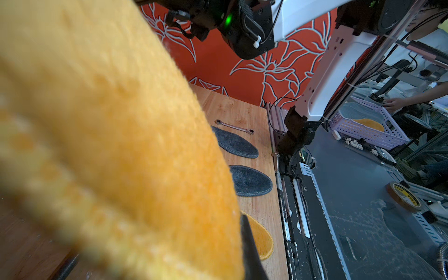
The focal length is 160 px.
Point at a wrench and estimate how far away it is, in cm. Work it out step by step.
Position in the image: (218, 121)
Opposite edges: (215, 120), (254, 132)
Span in pixels = sqrt((254 - 215)^2 + (132 - 120)^2) = 41 px
Real span ≈ 14.4 cm
Distance = focal length * real span / span in pixels = 160 * 14.4 / 41 = 56.2 cm
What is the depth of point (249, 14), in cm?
21.3
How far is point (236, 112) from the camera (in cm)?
62.9
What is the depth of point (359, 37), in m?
0.291
